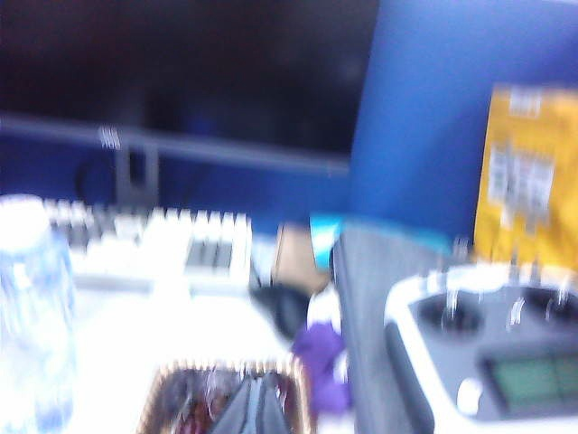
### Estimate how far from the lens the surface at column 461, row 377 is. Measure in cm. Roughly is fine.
About 27 centimetres from the camera.

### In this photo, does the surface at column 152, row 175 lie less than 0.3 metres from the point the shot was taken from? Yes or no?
no

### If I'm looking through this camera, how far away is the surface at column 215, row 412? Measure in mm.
Close to 320 millimetres.

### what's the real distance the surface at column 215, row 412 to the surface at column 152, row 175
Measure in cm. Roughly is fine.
Looks like 41 centimetres.

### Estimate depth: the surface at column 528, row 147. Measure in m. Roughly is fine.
The camera is 0.52 metres from the surface at column 528, row 147.

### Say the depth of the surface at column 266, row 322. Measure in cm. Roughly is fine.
48 centimetres or so.

